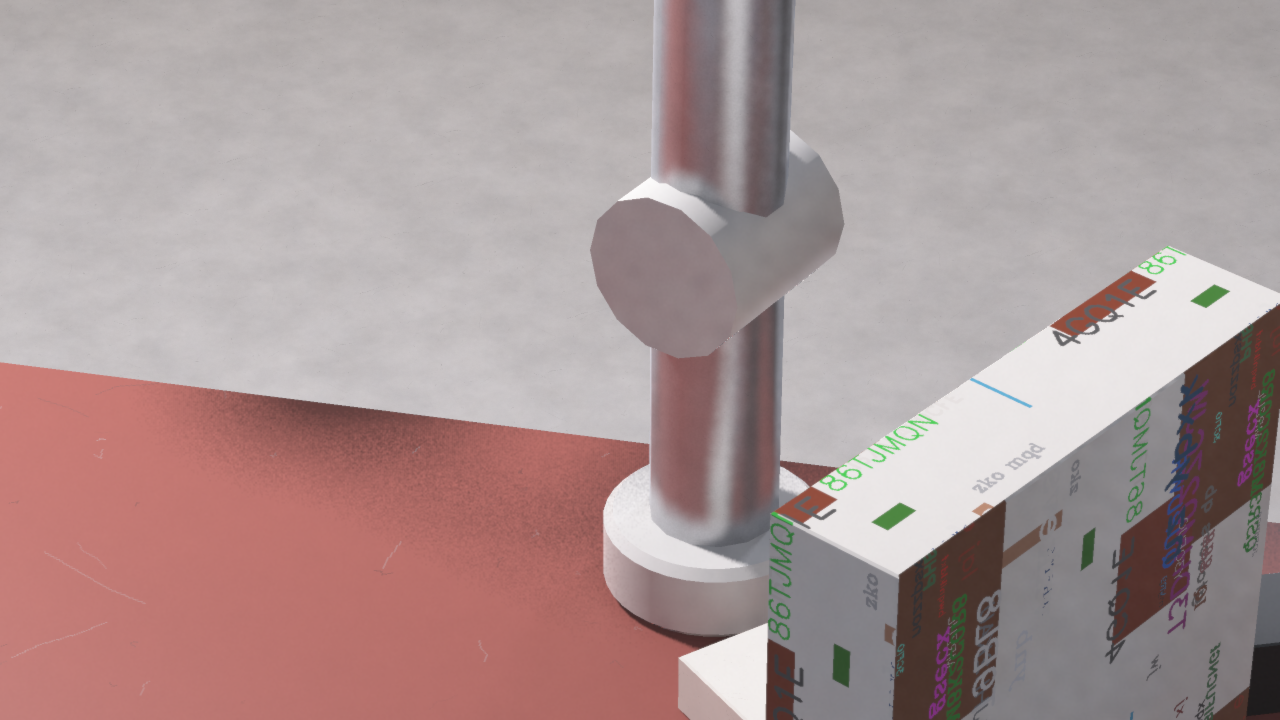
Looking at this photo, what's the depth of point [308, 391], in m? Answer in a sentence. Point [308, 391] appears at a camera distance of 3.50 metres.
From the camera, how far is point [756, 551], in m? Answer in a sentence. The scene depth at point [756, 551] is 1.64 metres.
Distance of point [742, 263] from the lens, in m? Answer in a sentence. From where the picture was taken, point [742, 263] is about 1.55 metres away.
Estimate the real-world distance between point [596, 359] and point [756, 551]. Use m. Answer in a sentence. The estimated distance from point [756, 551] to point [596, 359] is 1.90 metres.
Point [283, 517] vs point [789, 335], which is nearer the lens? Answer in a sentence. Of point [283, 517] and point [789, 335], nearest the camera position is point [283, 517].
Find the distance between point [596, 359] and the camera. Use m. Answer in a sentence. The depth of point [596, 359] is 3.54 metres.
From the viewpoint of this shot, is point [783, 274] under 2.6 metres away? Yes.
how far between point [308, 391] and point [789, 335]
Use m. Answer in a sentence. As the crow flies, point [308, 391] to point [789, 335] is 0.44 metres.
